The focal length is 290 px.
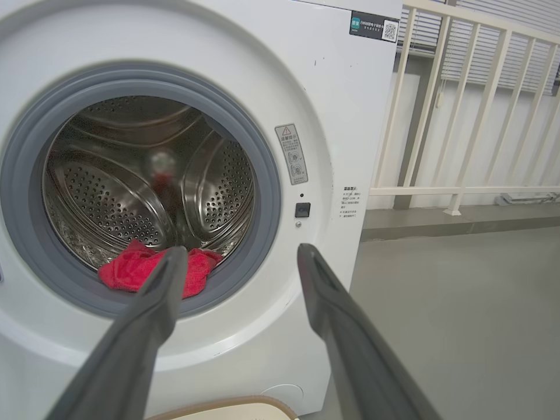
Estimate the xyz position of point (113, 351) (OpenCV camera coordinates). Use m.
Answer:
(-0.037, 0.032, 0.058)

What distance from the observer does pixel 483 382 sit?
0.724m

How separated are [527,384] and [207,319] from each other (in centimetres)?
84.8

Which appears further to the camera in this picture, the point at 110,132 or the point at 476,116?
the point at 476,116

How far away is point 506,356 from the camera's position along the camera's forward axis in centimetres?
82.2

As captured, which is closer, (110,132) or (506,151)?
(110,132)

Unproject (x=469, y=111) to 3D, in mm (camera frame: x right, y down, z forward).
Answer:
(1069, -555, 1712)

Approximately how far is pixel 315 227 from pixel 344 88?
0.623ft

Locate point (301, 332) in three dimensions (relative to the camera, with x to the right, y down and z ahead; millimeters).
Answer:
(36, 205, 471)

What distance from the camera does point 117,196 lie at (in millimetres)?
662

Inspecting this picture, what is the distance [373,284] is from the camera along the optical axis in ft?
3.673

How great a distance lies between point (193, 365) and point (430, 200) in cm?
191.3

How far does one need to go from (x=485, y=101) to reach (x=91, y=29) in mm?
1944

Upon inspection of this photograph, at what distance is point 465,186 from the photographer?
1.806 metres

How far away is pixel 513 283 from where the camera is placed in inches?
48.15

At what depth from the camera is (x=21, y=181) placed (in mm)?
281

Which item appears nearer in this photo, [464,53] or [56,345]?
[56,345]

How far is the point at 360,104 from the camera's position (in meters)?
0.373

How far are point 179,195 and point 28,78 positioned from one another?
445 mm

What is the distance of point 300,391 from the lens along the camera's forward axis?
1.728ft

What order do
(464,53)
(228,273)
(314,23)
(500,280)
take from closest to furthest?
(314,23)
(228,273)
(500,280)
(464,53)

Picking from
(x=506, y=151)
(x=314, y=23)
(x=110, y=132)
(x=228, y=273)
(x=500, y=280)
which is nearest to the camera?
(x=314, y=23)

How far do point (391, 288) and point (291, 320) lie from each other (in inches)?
30.56
